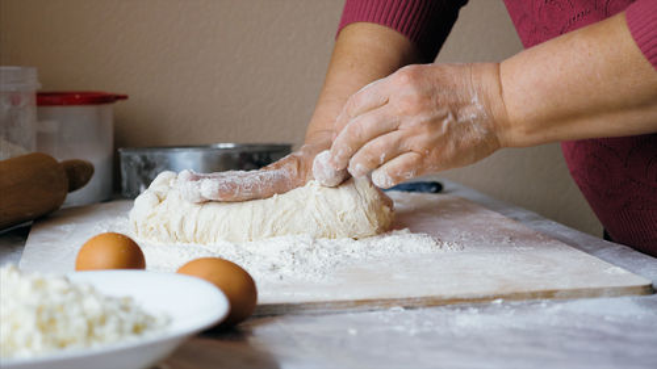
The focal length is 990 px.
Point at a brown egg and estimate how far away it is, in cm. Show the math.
Location: (226, 284)
Opposite edges: (196, 259), (252, 310)
Apparent size = sqrt((252 - 196)^2 + (310 - 259)^2) = 76 px
Actual size: about 5.2 cm
Depth = focal length * actual size / apparent size = 990 * 5.2 / 76 = 67.7 cm
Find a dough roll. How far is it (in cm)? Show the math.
Location: (262, 214)
Opposite edges: (130, 217), (390, 209)
Apparent size = sqrt((390 - 130)^2 + (217 - 209)^2) = 260 px
Actual size: about 24.0 cm
Depth = focal length * actual size / apparent size = 990 * 24.0 / 260 = 91.4 cm
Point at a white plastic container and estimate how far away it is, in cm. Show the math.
Location: (80, 137)
Opposite edges: (66, 92), (100, 200)
Apparent size = sqrt((100 - 66)^2 + (200 - 92)^2) = 113 px
Actual size: about 13.1 cm
Depth = focal length * actual size / apparent size = 990 * 13.1 / 113 = 114.8 cm
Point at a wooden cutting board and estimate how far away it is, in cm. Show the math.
Location: (393, 277)
Opposite edges: (30, 246), (651, 288)
Apparent size = sqrt((651 - 30)^2 + (288 - 246)^2) = 622 px
Actual size: about 50.9 cm
Depth = focal length * actual size / apparent size = 990 * 50.9 / 622 = 81.0 cm
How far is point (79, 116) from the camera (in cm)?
114.9
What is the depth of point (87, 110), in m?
1.153
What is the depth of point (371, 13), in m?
1.009
